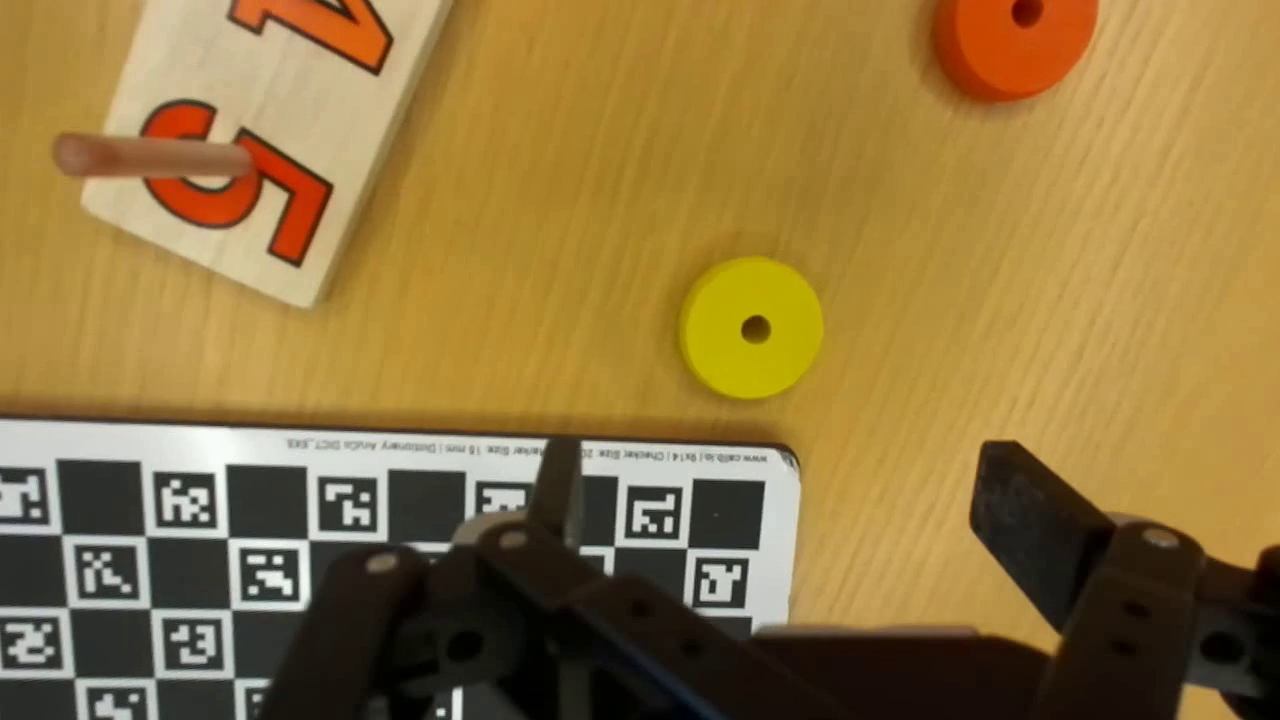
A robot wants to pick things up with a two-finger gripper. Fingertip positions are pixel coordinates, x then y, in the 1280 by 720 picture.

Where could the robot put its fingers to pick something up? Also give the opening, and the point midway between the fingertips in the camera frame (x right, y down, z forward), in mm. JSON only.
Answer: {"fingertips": [[632, 283], [853, 363]], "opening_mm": 65, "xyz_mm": [28, -11, 195]}

